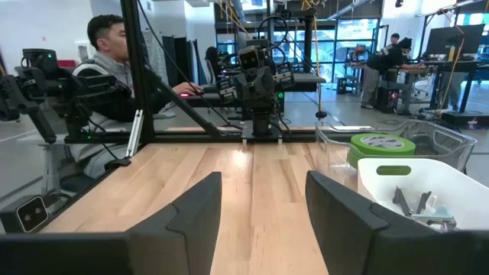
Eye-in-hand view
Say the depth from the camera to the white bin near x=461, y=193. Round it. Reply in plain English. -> Roughly 36 centimeters from the viewpoint.
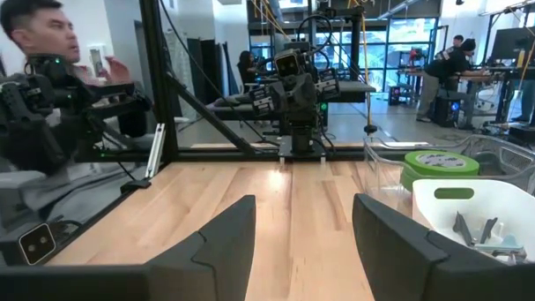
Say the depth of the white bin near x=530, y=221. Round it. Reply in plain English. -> Roughly 36 centimeters from the viewpoint.
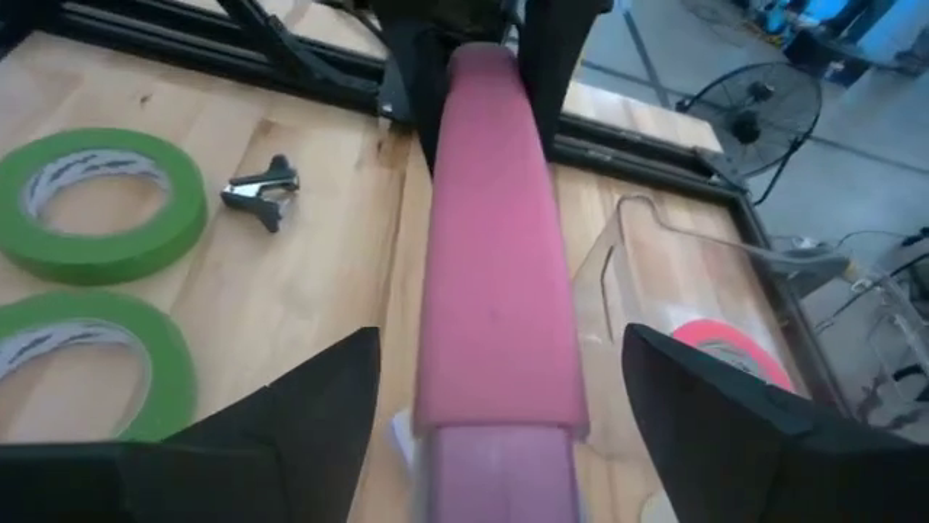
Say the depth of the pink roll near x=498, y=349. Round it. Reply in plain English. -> Roughly 9 centimeters from the viewpoint.
